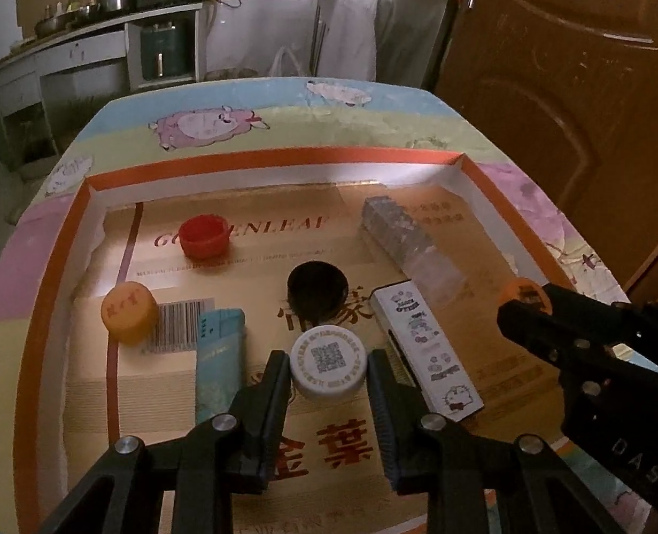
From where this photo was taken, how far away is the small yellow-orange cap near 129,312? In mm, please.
roughly 133 mm
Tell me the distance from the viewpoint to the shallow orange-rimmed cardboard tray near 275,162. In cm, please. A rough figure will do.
roughly 22 cm
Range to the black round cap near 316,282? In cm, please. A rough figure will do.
roughly 16 cm
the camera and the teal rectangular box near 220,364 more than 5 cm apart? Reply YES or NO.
YES
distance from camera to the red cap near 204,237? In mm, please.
roughly 179 mm
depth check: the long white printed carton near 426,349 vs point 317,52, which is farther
point 317,52
